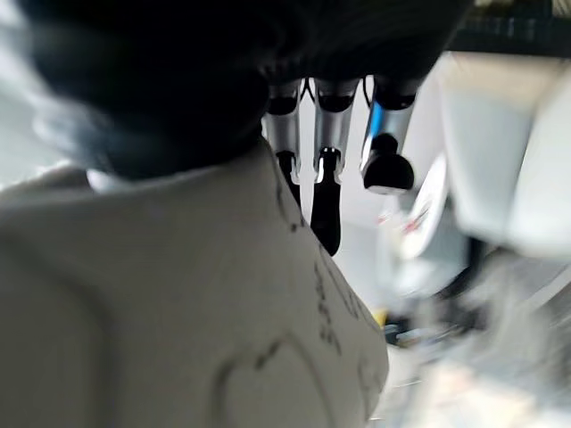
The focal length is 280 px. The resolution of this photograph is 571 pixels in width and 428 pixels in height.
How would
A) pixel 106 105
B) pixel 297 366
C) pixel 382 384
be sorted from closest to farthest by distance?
pixel 106 105 → pixel 297 366 → pixel 382 384

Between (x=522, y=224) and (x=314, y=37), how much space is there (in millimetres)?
1064

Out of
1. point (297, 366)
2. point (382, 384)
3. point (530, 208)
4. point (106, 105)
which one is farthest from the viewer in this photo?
point (530, 208)

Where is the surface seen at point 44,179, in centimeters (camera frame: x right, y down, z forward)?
(-3.9, -0.8, 4.7)

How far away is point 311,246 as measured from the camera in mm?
77

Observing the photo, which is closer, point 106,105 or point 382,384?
point 106,105

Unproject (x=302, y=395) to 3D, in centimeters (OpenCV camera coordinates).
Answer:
(0.7, 3.8, 6.3)

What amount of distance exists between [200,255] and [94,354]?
0.85 inches

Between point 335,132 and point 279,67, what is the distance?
72mm

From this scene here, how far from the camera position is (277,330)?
6.2 centimetres

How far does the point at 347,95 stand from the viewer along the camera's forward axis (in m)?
0.10

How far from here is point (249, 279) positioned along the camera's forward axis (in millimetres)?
59

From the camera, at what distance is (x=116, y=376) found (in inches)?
1.65

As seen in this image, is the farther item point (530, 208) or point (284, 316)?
point (530, 208)

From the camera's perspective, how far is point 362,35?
0.171 feet

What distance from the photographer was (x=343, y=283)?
0.09 meters

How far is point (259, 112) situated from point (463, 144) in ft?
3.71

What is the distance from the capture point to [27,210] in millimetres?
43

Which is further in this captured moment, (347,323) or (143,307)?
(347,323)

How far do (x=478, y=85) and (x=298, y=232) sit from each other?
1.10m

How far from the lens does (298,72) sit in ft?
0.20

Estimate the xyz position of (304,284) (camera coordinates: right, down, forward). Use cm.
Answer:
(0.8, 1.5, 7.1)

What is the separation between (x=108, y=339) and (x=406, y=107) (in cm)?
11.7
